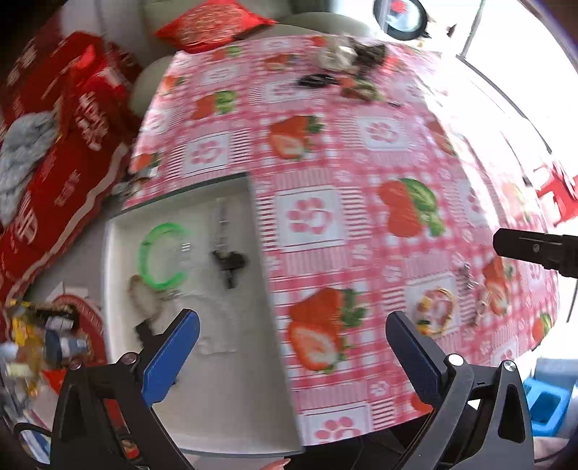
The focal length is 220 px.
<question>Work out how far the spot at pixel (460,118) is from the camera's viewpoint. Roughly is fine. Spell it out.</question>
<answer>Twenty-nine centimetres</answer>
<question>By how much does the camera's distance to the spot at pixel (164,274) exceed its distance to the spot at pixel (150,366)? Roughly is fine. Spell it out.</question>
<answer>Sixteen centimetres</answer>
<question>So how far away from us is the spot at pixel (371,239) in this picture? Roughly is fine. Spell it out.</question>
<answer>Twenty-three centimetres</answer>
<question>Tell me how far into the scene the spot at pixel (175,216) sits, measured from the camera. Roughly is fine. Spell it out.</question>
<answer>Twenty-four centimetres</answer>
<question>Looking at this photo, what's the depth of the spot at pixel (420,407)? Roughly is fine. Spell it out.</question>
<answer>Seventeen centimetres</answer>
<question>i need the depth for the spot at pixel (262,413)
Roughly is fine. Spell it out.</question>
<answer>Eighteen centimetres</answer>
<question>how far away is the spot at pixel (164,274) from the spot at pixel (150,366)
Roughly is fine. Spell it out.</question>
<answer>Nineteen centimetres</answer>
